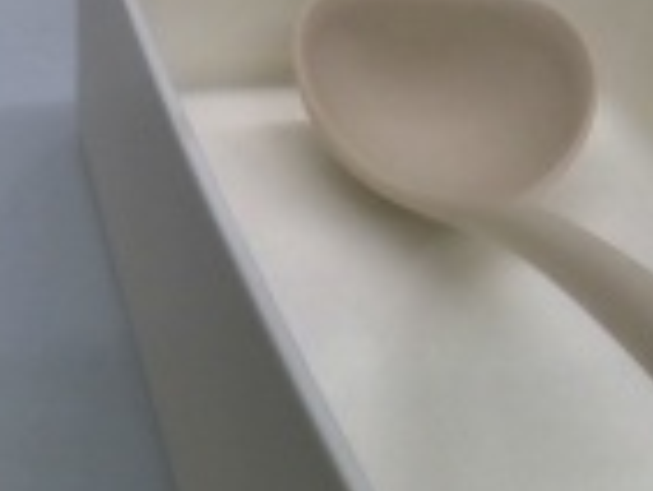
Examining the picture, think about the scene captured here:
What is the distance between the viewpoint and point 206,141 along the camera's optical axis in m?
0.299

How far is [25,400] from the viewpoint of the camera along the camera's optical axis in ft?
0.716

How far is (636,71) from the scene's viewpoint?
345mm

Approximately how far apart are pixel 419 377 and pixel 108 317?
0.076 metres

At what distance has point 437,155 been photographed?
0.296m

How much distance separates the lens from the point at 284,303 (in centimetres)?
25.6

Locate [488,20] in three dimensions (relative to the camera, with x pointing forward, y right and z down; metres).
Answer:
(0.304, 0.046, -0.066)

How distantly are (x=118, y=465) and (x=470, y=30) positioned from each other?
0.548 feet

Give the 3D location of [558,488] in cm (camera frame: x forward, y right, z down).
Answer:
(23.4, 4.9, 5.3)

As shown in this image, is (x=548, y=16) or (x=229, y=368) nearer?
(x=229, y=368)

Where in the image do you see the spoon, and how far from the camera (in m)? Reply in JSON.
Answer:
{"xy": [446, 85], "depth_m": 0.304}

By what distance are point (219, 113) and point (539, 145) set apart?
9.4cm

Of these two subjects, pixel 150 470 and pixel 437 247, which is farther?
pixel 437 247

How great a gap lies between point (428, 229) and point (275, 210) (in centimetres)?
4.3

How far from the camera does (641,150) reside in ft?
1.116

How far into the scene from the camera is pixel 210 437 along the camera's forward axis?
6.24 inches

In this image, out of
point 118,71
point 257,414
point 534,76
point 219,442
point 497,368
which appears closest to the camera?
point 257,414

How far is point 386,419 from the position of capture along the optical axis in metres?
0.236
